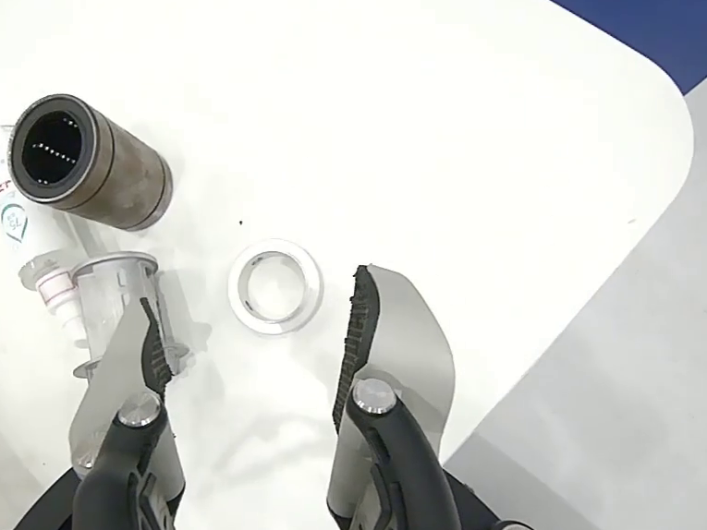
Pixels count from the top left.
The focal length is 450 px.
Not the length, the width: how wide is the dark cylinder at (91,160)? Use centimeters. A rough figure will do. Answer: 5 cm
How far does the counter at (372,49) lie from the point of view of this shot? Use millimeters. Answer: 231 mm
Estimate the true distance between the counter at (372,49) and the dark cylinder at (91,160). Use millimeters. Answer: 154 mm
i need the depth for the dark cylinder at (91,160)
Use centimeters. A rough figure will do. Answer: 19 cm
